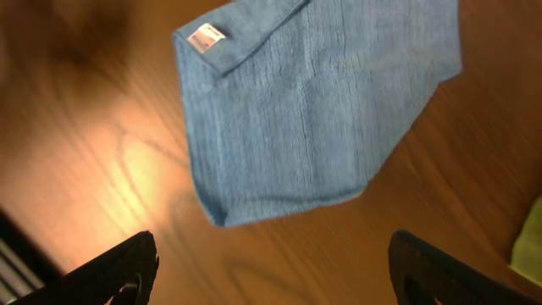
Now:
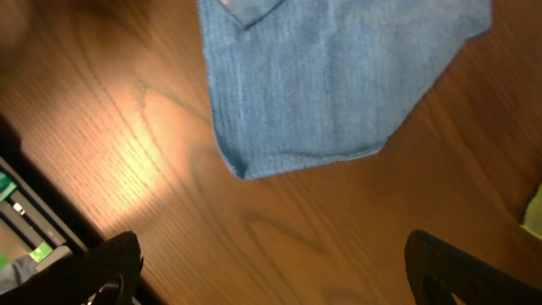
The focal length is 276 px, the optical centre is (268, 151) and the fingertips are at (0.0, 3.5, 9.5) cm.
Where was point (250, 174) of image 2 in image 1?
[230, 221]
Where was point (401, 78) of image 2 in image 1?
[378, 123]
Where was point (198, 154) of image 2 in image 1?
[178, 201]
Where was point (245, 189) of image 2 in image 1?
[226, 237]
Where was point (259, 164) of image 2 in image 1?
[239, 211]
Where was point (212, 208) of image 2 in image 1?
[193, 257]
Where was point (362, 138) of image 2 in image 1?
[343, 182]
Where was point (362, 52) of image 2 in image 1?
[339, 97]
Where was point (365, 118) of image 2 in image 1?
[345, 161]
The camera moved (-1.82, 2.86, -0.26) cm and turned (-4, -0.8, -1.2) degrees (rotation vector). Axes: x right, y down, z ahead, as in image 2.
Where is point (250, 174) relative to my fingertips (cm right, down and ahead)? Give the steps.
Match in image 1: (230, 221)
Lens distortion: small
Without the rotation = (230, 221) rotated by (4, 0.8, 1.2) degrees = (233, 200)
Disparity in y = 200 − 174 = 26 px
Pixels from centre = 200 − 151 = 49 px
Depth = (focal length × move down − pixels from centre × move ahead) / disparity = (276 × 2.86 − 49 × (-0.26)) / 26 = (789.36 − (-12.74)) / 26 = 802.1 / 26 = 30.9 cm
Right of the camera = (x − centre x) × depth / focal length = (250 − 268) × 30.9 / 276 = -2.0 cm
Down from the camera = (y − centre y) × depth / focal length = (174 − 151) × 30.9 / 276 = 2.6 cm
From the fingertips = (right, down, depth) − fingertips = (-2.0, 2.6, 30.9) − (0.0, 3.5, 9.5) = (-2.0, -0.9, 21.4) cm
Would closing now pinch that exact spot? no
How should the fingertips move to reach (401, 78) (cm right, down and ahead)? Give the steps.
Match in image 1: (378, 123)
Lens distortion: small
Without the rotation = (378, 123) rotated by (4, 0.8, 1.2) degrees = (384, 106)
Disparity in y = 106 − 78 = 28 px
Pixels from centre = 106 − 151 = -45 px
Depth = (focal length × move down − pixels from centre × move ahead) / disparity = (276 × 2.86 − (-45) × (-0.26)) / 28 = (789.36 − 11.7) / 28 = 777.66 / 28 = 27.8 cm
Right of the camera ≈ 13.6 cm
Down from the camera ≈ -7.4 cm
From the fingertips = (right, down, depth) − fingertips = (13.6, -7.4, 27.8) − (0.0, 3.5, 9.5) = (13.6, -10.9, 18.3) cm
Would closing now pinch that exact spot? no
